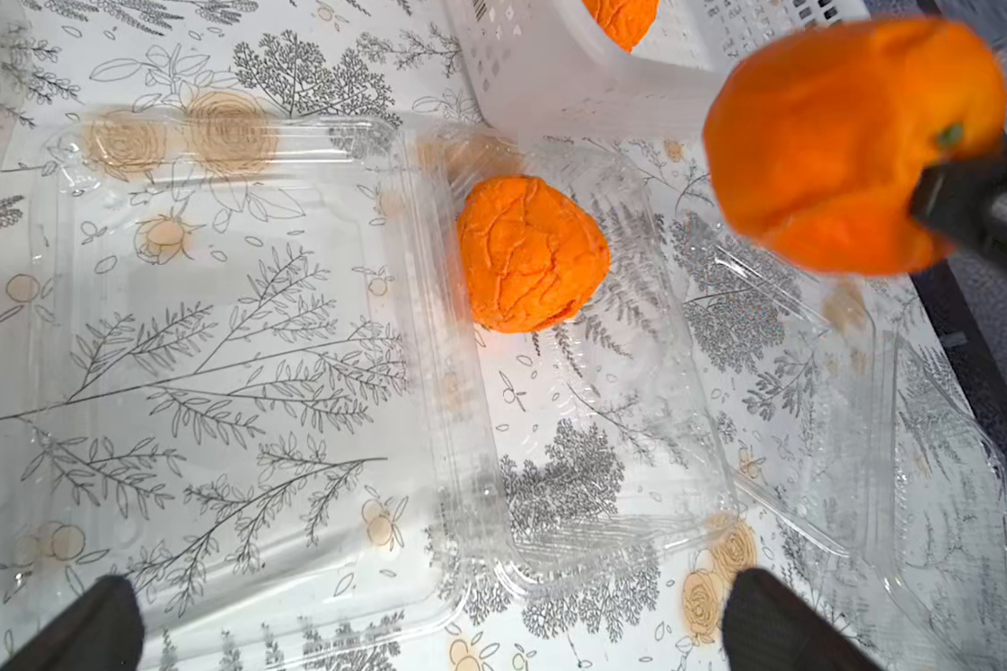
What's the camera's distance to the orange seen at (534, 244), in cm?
25
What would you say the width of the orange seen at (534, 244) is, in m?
0.06
